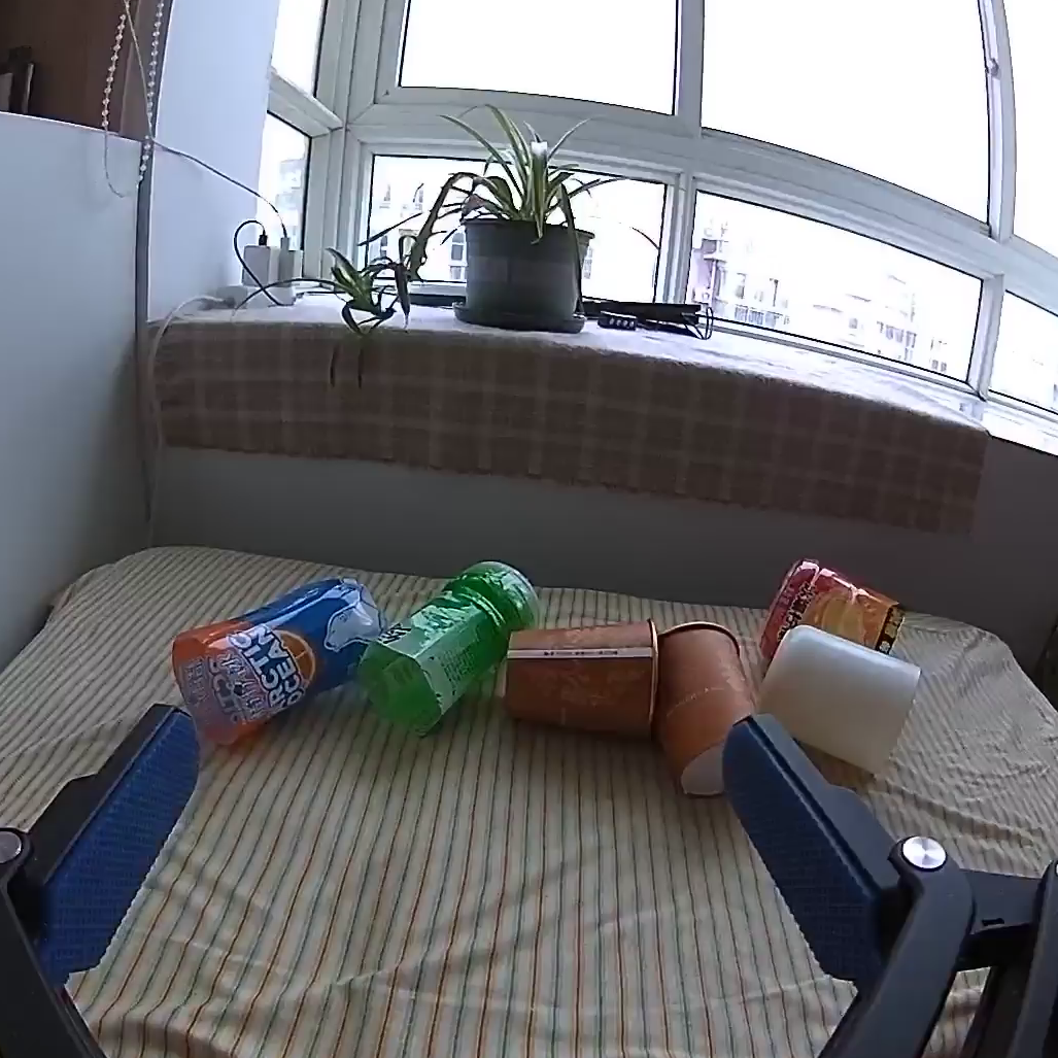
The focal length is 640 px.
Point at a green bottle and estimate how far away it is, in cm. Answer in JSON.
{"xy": [427, 662], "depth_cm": 33.6}
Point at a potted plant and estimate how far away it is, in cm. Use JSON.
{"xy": [523, 258], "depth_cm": 61.1}
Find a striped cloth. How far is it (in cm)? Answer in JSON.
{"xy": [495, 913], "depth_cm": 24.4}
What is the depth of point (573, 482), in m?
0.60
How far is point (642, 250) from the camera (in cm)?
121.6
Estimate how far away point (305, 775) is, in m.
0.31
